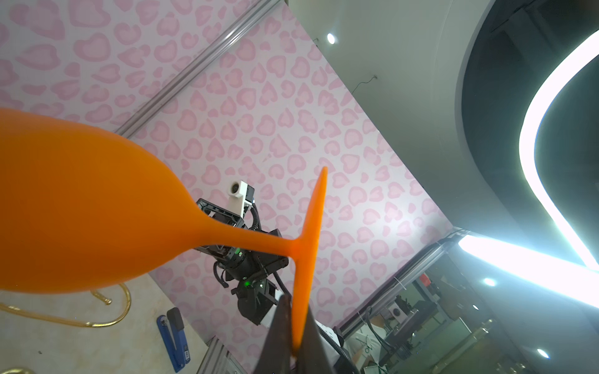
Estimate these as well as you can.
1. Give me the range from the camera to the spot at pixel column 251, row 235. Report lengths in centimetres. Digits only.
9.2
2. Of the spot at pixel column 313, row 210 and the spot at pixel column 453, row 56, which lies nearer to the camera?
spot at pixel column 313, row 210
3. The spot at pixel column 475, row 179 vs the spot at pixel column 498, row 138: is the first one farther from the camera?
yes
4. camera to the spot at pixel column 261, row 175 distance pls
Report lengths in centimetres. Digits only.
78.0
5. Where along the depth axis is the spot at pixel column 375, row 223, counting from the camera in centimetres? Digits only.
79.4
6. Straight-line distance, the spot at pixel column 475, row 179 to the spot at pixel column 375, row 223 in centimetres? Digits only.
215.8
